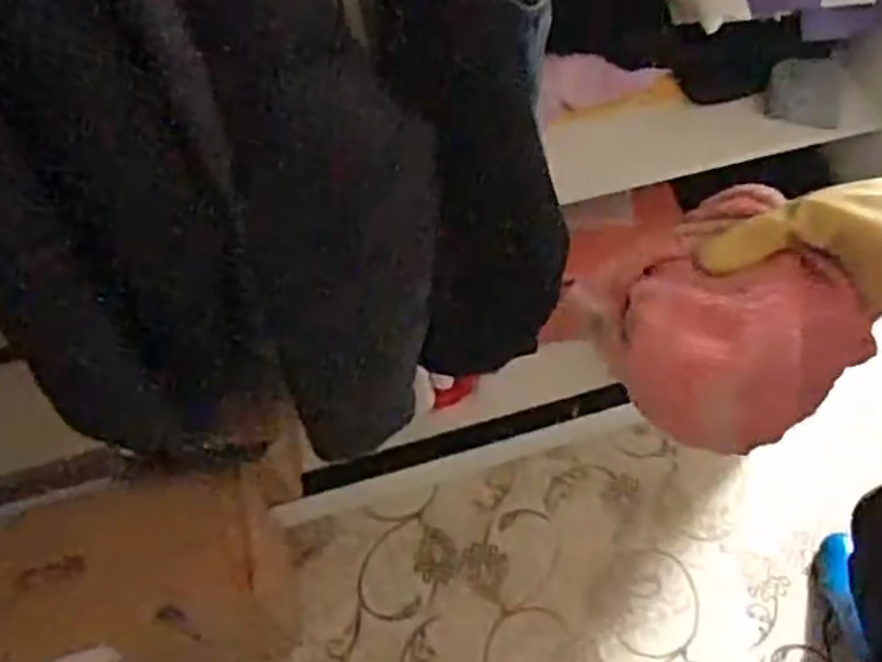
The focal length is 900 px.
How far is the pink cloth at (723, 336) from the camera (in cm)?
50.5
